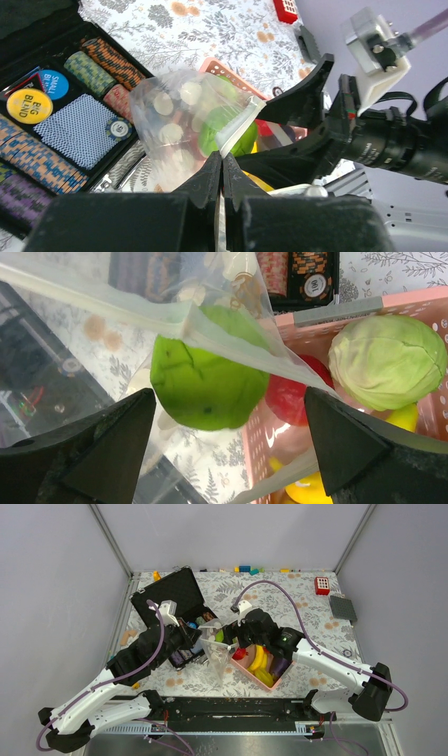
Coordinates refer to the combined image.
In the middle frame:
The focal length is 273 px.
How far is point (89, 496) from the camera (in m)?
0.082
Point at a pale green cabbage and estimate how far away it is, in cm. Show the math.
Location: (388, 360)
Edge pixels: (351, 322), (424, 395)
Apparent size = √((424 − 351)² + (395 − 322)²) = 103 px
Physical size ≈ 8.9 cm
Distance = focal length × physical size / apparent size = 273 × 8.9 / 103 = 23.6 cm
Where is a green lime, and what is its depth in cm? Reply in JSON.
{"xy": [210, 374], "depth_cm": 12.7}
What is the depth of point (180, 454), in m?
0.364
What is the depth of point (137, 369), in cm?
38.4
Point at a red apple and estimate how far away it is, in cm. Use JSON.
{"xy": [290, 394], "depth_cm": 27.3}
